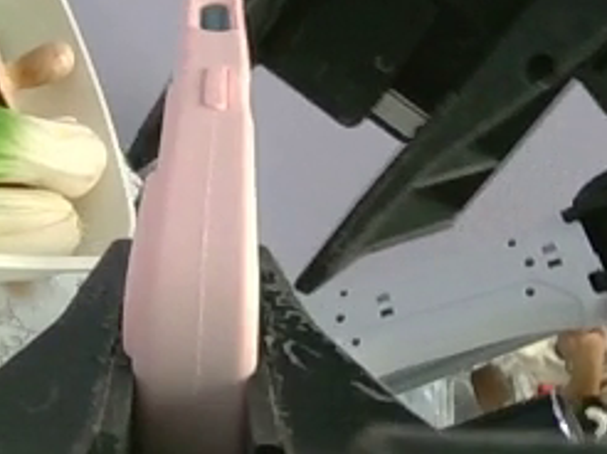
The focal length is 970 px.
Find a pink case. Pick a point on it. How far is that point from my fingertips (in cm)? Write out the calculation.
Where the fingertips would meet: at (188, 262), depth ≈ 14.9 cm
Pink case: at (188, 326), depth ≈ 9.4 cm
Ahead = object depth - fingertip depth = 9.4 - 14.9 = -5.5 cm
Right of the fingertips ≈ 0.1 cm
Down from the fingertips ≈ -0.1 cm
Distance = √(ahead² + right² + down²) = √((-5.5)² + 0.1² + (-0.1)²) = 5.5 cm
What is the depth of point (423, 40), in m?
0.28
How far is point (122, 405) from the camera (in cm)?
8.7
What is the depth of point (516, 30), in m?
0.24
